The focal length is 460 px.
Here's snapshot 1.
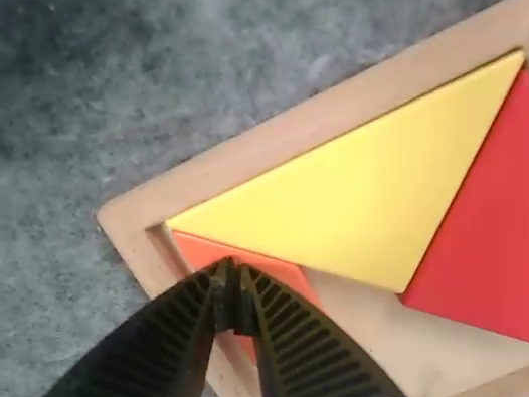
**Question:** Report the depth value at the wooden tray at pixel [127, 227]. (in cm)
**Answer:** 11.4

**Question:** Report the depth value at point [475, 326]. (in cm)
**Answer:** 13.6

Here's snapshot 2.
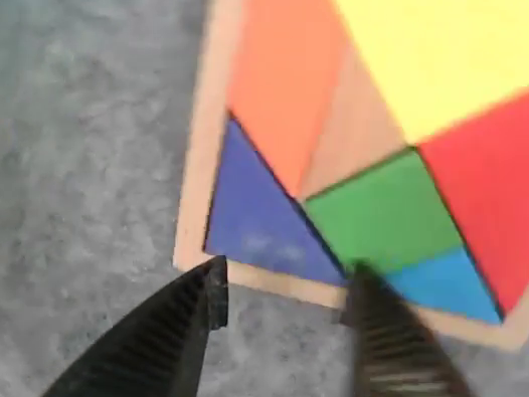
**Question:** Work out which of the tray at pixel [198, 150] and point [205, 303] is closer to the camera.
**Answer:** point [205, 303]

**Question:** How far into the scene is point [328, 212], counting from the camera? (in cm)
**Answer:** 14.5

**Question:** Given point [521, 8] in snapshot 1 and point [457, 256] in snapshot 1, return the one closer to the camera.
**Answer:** point [521, 8] in snapshot 1

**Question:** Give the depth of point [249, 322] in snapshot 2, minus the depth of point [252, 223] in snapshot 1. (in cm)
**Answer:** 6.3

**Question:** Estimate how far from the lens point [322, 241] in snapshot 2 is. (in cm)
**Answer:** 15.3

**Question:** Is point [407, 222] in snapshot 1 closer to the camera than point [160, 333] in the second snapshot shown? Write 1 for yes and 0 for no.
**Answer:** 0

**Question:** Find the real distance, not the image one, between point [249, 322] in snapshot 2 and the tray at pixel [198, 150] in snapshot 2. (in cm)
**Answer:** 7.8

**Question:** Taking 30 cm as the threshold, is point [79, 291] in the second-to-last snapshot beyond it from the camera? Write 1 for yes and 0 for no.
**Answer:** 0

